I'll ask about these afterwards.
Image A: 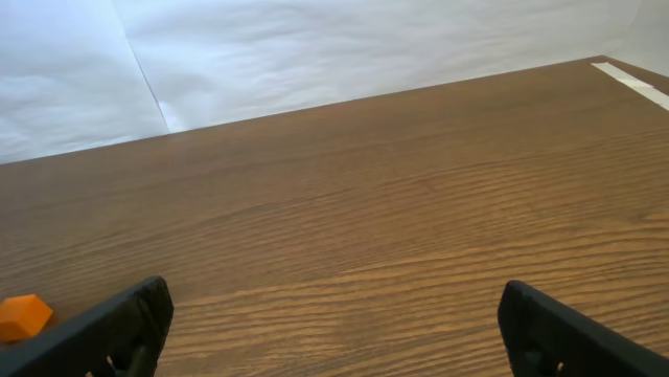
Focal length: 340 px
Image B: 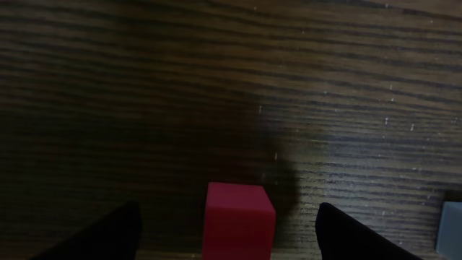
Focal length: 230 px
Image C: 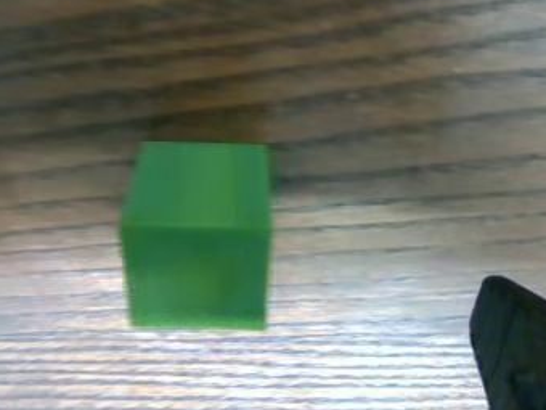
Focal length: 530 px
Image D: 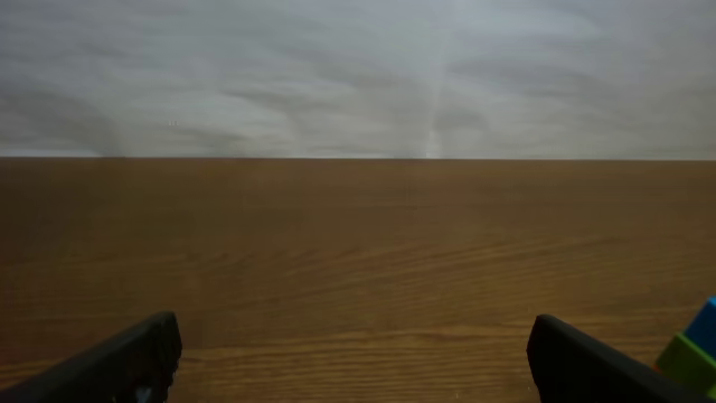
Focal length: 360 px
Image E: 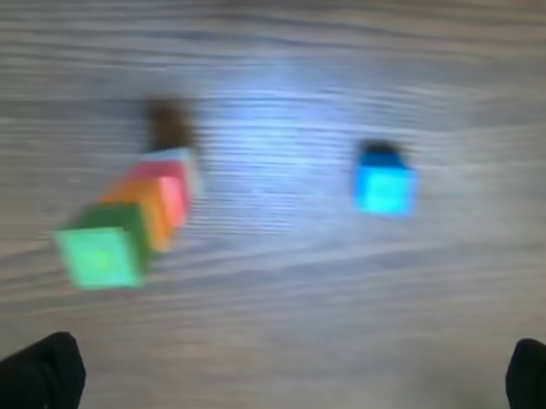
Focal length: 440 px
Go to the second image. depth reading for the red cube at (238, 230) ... 8 cm
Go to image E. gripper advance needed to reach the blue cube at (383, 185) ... 14 cm
